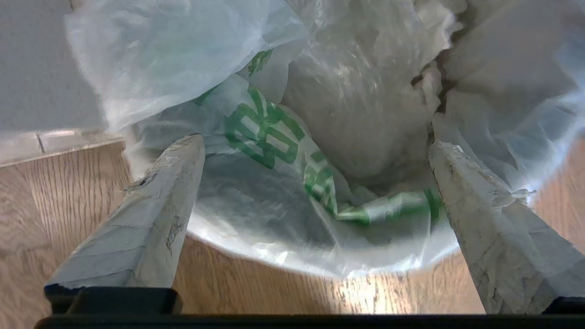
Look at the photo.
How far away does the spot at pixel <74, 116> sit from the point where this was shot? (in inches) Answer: Around 13.6in.
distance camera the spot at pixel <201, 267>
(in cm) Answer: Around 46.7cm.
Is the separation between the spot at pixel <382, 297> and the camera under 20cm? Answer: No.
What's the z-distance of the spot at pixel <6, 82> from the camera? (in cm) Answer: Around 27.1cm.
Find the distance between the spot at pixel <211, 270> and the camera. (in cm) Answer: Around 46.8cm.
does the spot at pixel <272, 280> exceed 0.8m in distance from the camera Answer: No.
